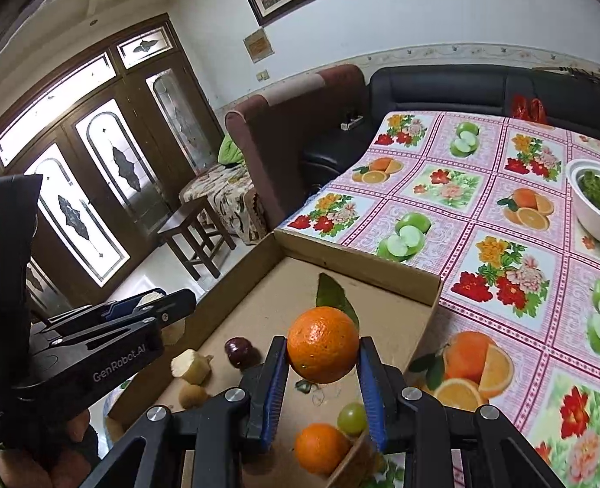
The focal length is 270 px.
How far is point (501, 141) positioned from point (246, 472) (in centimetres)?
53.2

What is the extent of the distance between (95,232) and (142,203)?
636mm

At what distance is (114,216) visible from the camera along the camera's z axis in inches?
94.39

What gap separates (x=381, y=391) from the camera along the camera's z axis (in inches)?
2.91

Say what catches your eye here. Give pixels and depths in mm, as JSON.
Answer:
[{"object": "green leaf", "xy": [333, 295], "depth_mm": 257}, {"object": "green grape", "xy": [351, 417], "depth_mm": 146}]

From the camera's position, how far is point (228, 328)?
0.271 meters

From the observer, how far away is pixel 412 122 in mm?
435

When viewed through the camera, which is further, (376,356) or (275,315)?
(275,315)

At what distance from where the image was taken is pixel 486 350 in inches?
6.27

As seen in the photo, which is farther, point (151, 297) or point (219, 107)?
point (219, 107)

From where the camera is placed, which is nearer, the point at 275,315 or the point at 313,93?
the point at 275,315

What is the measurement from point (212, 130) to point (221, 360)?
334.6 cm

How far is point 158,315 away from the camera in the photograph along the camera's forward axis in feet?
0.447

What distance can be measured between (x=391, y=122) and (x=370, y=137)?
3.164 feet

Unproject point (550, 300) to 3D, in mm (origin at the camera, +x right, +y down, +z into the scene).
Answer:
(225, 42, 157)

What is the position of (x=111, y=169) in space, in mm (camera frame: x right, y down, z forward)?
(-2010, -857, 2257)

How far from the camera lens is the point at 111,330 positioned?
105 mm

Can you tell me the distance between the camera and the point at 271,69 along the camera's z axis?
205.0 centimetres
